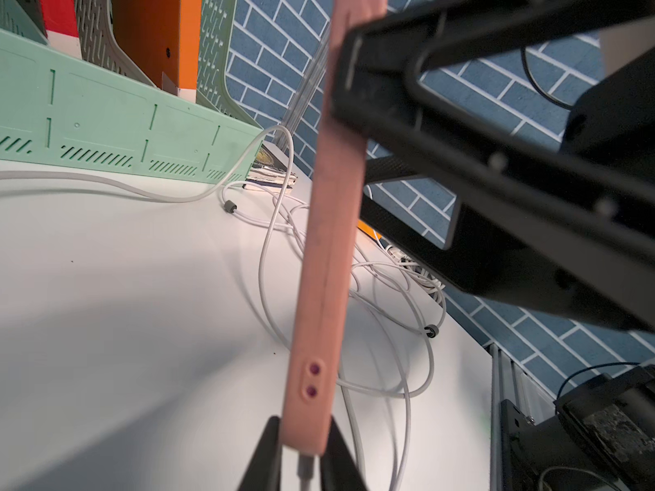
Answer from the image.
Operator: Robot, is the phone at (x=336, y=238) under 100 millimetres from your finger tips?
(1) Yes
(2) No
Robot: (1) Yes
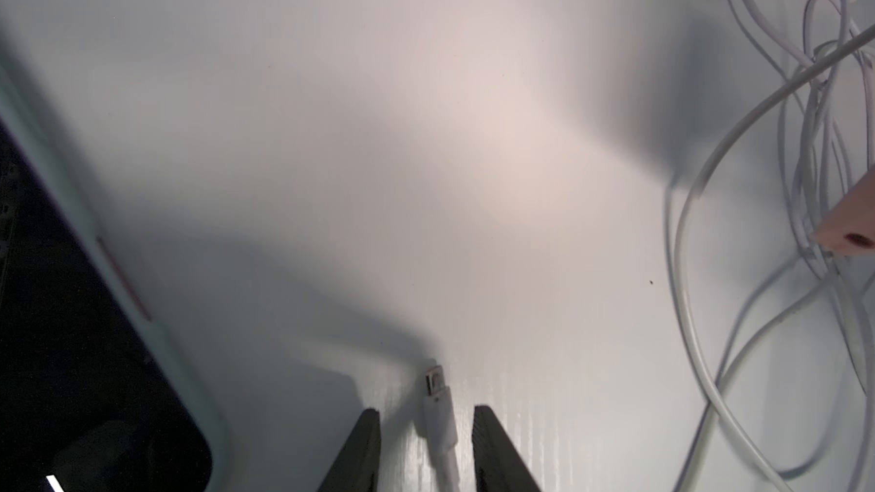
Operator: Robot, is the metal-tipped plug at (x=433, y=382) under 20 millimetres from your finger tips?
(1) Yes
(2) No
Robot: (1) Yes
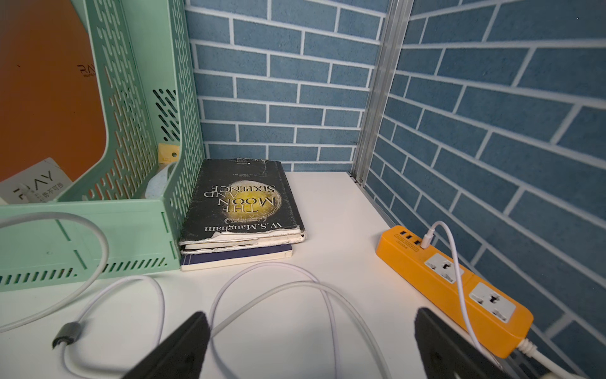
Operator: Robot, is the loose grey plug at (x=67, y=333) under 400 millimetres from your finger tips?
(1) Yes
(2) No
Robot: (1) Yes
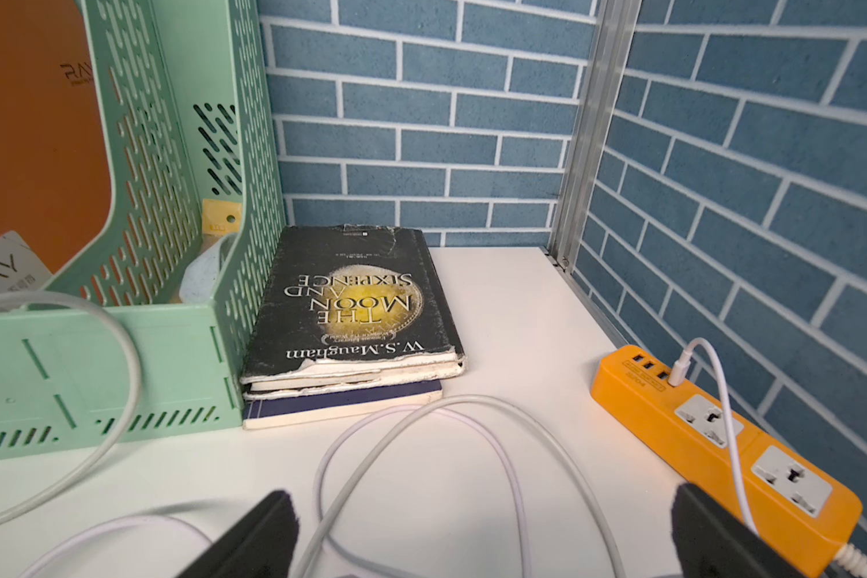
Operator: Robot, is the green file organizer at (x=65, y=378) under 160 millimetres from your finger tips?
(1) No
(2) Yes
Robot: (1) No
